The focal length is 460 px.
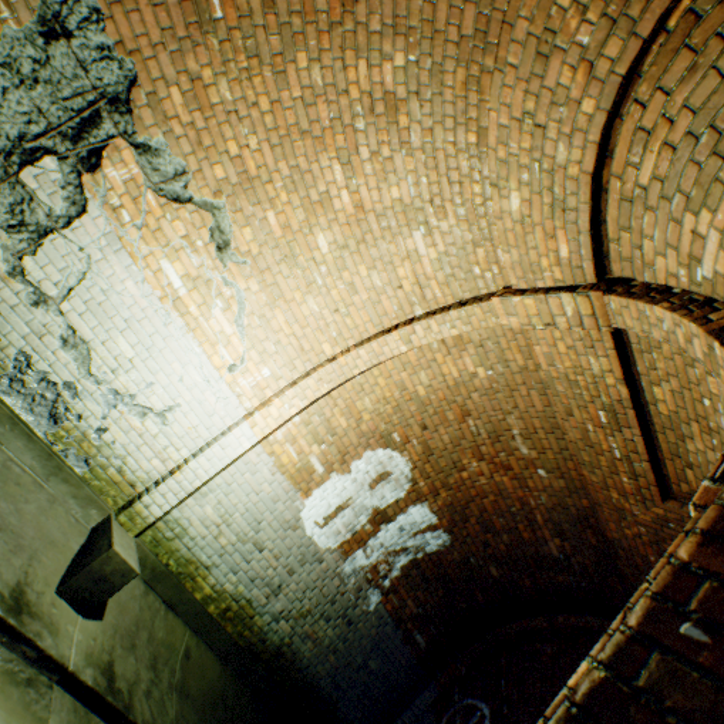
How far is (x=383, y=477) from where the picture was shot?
5.89 metres

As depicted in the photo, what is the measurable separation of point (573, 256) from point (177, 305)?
11.6 feet

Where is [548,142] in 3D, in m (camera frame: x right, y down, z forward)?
(1.26, -1.48, 3.27)

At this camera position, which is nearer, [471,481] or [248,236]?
[248,236]

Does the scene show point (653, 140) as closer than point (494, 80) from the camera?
Yes

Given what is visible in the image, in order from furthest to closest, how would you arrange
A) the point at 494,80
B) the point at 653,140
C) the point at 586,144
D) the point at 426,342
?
the point at 426,342 > the point at 494,80 > the point at 586,144 > the point at 653,140

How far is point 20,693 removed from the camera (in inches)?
103

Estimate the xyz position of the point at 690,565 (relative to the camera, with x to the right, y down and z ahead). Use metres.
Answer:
(0.67, 0.42, 0.95)

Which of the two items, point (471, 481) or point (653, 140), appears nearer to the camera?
point (653, 140)

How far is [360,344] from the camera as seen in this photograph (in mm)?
5131

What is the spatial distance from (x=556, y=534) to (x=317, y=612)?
3.33m

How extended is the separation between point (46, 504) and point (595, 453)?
528cm

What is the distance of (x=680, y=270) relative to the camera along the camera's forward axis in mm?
3010

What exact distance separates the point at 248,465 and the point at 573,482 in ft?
12.6

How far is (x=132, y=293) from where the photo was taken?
4131 mm

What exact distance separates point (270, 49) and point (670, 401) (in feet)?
13.8

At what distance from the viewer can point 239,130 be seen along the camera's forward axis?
3.99 metres

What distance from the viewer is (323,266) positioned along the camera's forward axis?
4.85m

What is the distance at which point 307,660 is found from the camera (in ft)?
18.7

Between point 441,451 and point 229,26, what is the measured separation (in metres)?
4.78

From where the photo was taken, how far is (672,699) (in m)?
0.77

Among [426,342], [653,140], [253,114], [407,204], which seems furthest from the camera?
[426,342]

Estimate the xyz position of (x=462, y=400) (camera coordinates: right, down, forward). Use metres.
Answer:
(1.19, 0.48, 5.46)
